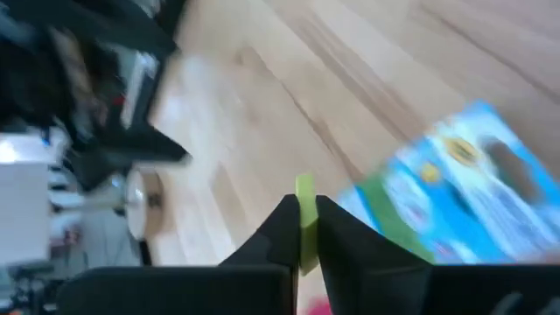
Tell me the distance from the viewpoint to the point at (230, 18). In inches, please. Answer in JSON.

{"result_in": 15.0}

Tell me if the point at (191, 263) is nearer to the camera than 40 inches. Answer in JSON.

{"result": true}

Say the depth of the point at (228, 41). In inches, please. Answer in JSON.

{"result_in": 15.0}

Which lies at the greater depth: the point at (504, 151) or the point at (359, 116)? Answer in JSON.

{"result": "point at (359, 116)"}

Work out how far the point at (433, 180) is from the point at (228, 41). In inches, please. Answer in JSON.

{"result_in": 12.7}

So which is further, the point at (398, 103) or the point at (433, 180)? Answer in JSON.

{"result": "point at (398, 103)"}

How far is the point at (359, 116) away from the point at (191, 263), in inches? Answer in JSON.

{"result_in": 14.2}

